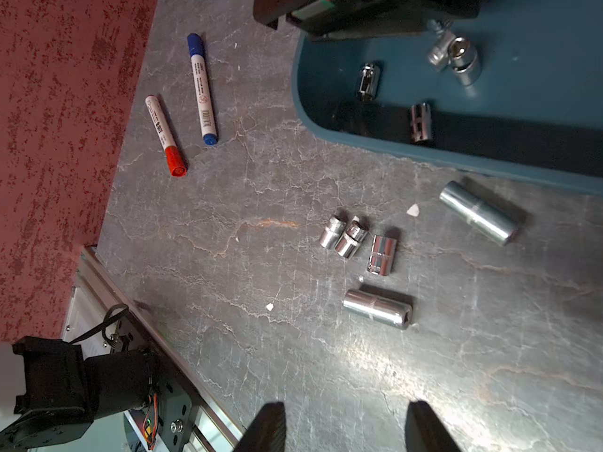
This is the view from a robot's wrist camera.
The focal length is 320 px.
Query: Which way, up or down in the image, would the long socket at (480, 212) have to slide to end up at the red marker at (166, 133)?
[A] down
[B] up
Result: [B] up
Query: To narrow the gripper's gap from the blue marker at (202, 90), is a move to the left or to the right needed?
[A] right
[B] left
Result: [B] left
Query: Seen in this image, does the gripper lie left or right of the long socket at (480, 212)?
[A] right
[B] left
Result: [B] left
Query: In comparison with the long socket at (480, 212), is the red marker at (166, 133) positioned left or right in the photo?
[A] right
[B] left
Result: [B] left
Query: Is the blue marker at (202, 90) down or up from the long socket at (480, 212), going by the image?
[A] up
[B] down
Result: [A] up
